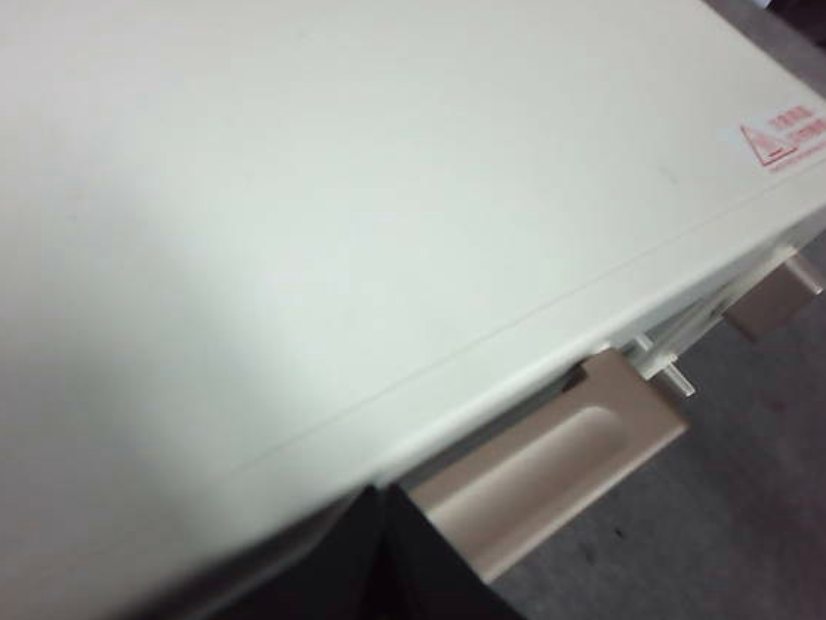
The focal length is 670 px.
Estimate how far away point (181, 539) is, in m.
0.11
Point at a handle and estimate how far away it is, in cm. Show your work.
Location: (496, 503)
Endpoints: (520, 422), (585, 507)
Size in the image = sqrt((585 - 520)^2 + (507 - 422)^2) = 107 px
Physical size: about 2.1 cm
Depth = focal length * physical size / size in the image = 670 * 2.1 / 107 = 13.1 cm
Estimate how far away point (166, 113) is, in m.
0.15
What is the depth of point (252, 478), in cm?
11.5
